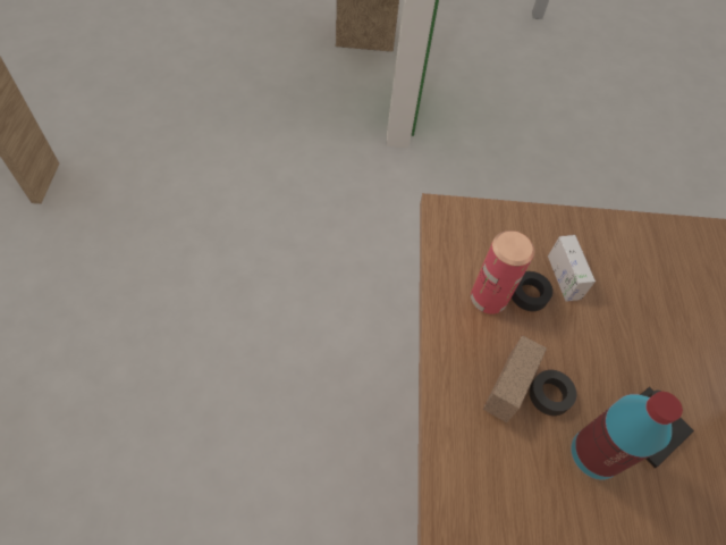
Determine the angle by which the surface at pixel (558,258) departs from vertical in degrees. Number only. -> 0
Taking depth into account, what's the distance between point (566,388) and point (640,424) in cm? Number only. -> 16
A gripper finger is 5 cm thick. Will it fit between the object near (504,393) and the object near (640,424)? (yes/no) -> yes
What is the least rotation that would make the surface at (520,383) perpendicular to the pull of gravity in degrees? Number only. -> 0
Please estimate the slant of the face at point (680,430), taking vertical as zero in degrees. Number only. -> 90
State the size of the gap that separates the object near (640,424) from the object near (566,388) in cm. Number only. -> 3
